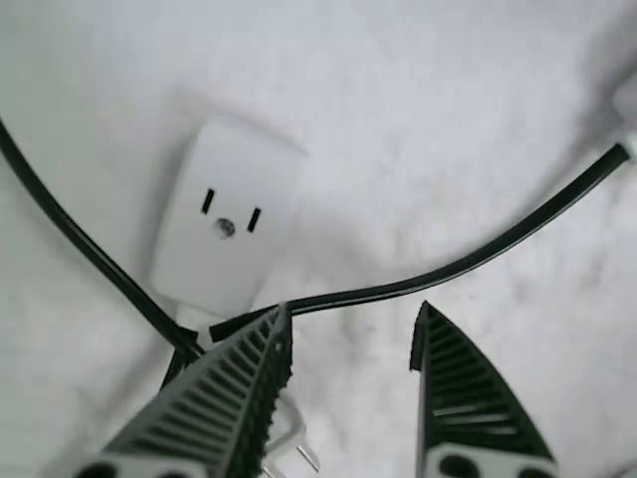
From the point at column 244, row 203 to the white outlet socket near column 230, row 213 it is 0.4 cm.
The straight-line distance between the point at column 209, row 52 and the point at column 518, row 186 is 9.0 cm.
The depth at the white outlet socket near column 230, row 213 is 11.1 cm.
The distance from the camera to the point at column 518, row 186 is 12.5 cm.
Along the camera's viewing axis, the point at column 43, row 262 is 12.7 cm out.
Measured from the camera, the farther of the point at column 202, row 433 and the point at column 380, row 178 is the point at column 380, row 178.
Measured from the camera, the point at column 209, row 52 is 11.4 cm away.
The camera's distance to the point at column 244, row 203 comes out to 11.0 cm.
